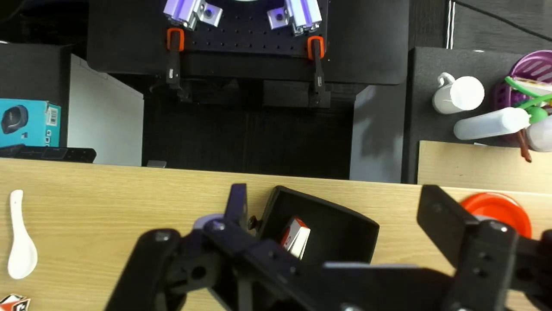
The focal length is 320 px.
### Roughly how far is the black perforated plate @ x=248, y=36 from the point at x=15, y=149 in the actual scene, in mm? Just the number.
501

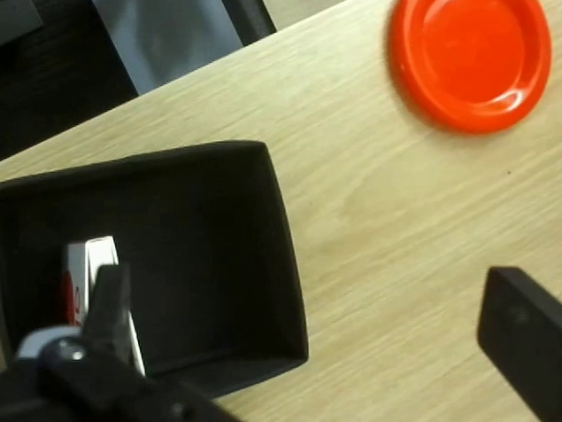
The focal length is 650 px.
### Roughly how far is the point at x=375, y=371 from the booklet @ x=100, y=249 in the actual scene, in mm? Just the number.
246

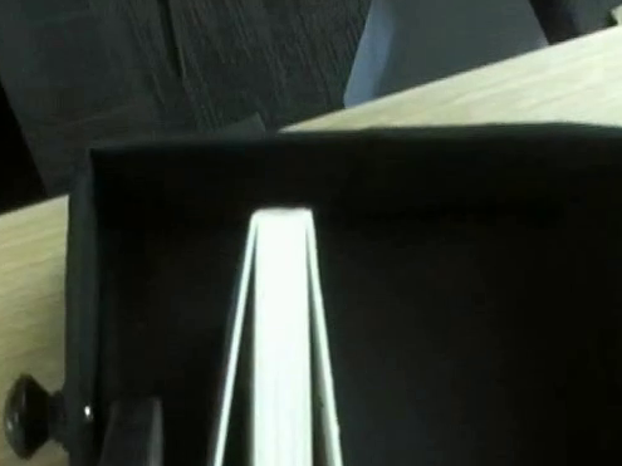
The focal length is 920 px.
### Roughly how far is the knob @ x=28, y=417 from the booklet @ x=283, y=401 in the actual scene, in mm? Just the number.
89

